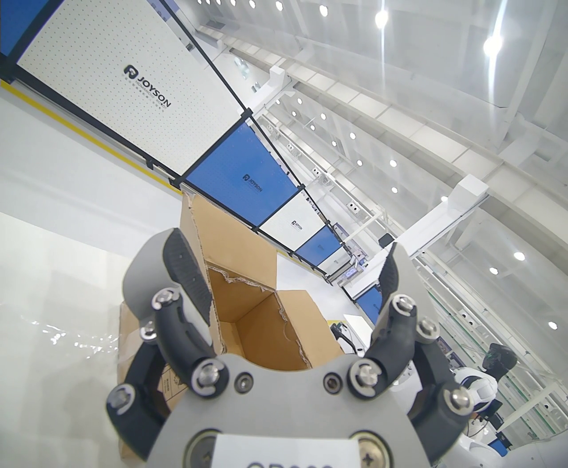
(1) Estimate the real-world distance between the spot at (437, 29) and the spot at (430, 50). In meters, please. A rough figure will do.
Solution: around 0.49 m
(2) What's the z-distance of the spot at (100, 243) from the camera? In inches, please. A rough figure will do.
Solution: around 44 in
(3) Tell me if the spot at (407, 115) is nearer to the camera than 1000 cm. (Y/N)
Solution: Y
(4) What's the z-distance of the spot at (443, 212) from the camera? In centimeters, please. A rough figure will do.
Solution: around 598 cm
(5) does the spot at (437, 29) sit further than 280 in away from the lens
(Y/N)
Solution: N
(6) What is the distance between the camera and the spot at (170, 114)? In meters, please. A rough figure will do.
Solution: around 1.88 m
